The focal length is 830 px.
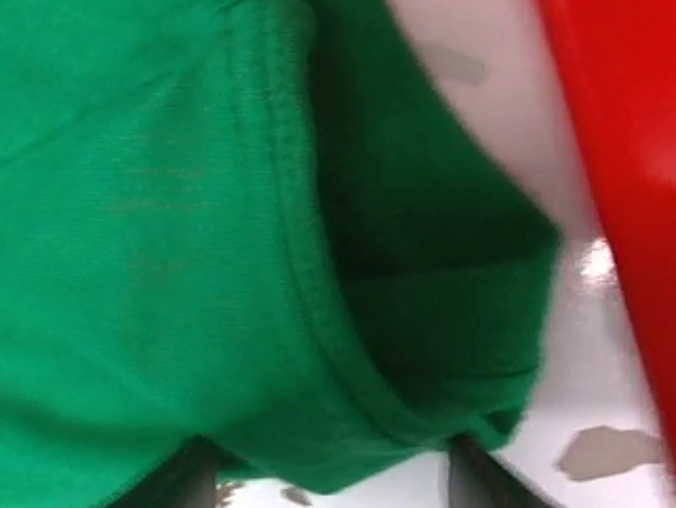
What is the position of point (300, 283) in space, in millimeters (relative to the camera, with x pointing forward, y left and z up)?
(128, 6, -5)

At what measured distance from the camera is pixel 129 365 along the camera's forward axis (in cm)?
14.6

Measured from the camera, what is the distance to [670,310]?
0.071m

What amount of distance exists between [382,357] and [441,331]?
0.011 m

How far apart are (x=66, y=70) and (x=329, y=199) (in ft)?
0.160

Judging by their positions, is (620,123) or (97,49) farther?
(97,49)

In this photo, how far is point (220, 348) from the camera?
13.8 cm

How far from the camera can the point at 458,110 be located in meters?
0.145

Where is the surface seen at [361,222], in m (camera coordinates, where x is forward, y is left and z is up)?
(0.147, -0.004, 0.005)

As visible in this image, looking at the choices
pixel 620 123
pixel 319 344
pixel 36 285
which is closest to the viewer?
pixel 620 123

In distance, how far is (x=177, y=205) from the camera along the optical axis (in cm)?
13.6

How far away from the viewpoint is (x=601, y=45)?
66 mm

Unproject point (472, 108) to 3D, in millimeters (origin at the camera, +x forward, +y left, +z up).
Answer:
(145, -23, 24)

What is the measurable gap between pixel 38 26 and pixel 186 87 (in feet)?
0.096

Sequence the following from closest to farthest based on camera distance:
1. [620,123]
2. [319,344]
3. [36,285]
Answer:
1. [620,123]
2. [319,344]
3. [36,285]

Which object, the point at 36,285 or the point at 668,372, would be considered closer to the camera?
the point at 668,372

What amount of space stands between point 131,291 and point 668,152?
0.325ft

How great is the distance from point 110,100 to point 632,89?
0.096 meters

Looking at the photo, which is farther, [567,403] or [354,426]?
[567,403]

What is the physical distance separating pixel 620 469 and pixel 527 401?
26 millimetres

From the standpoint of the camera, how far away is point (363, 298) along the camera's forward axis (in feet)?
0.481

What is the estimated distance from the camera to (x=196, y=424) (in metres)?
0.145

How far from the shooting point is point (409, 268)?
0.485 ft
